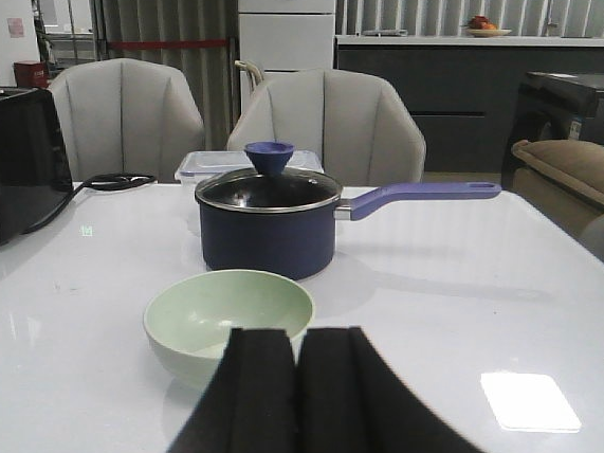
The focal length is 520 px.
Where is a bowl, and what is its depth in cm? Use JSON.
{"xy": [189, 320], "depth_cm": 46.8}
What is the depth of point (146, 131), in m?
1.563
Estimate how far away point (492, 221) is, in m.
0.791
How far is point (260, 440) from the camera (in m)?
0.084
